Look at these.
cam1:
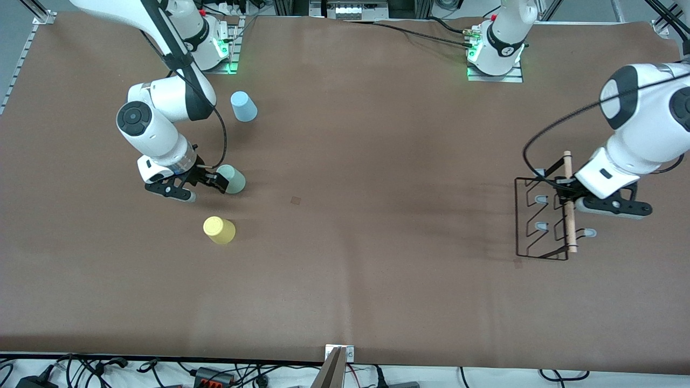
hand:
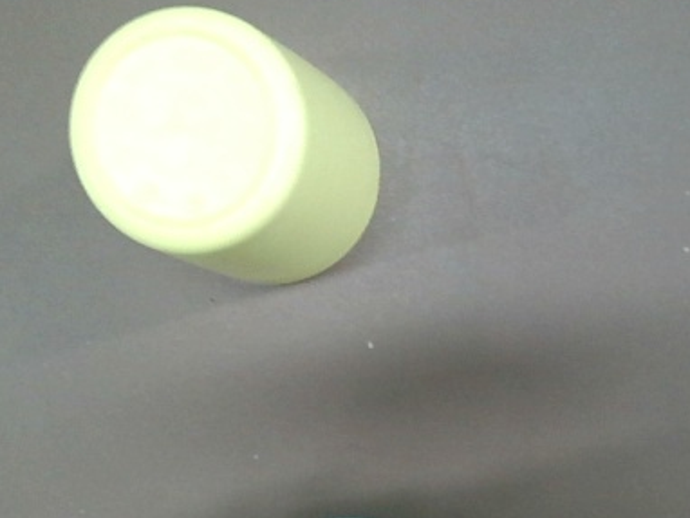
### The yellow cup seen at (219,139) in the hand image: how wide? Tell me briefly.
About 5 cm across.

